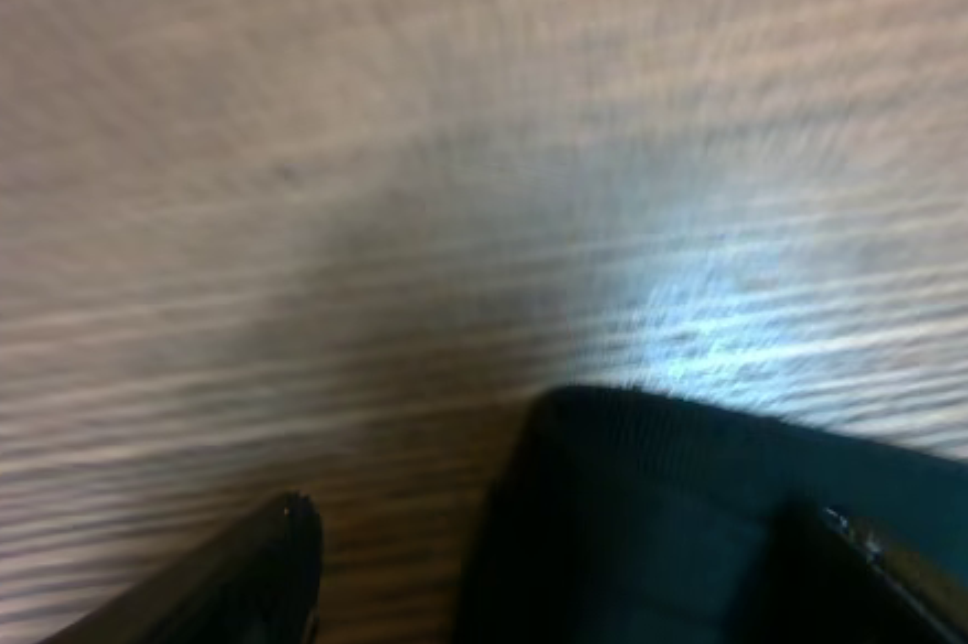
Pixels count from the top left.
[INFO] side offset the black garment at (622, 583): right 0.3 in
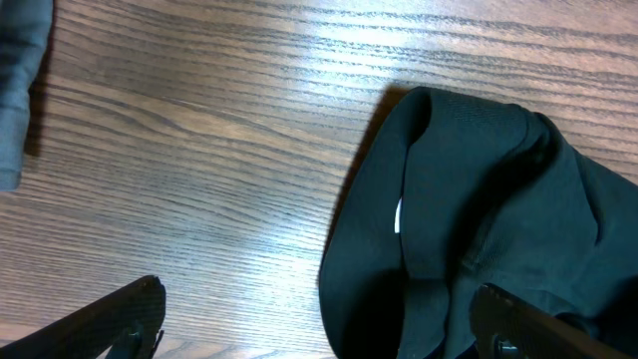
[INFO] side offset the black garment at (519, 218): right 4.8 in
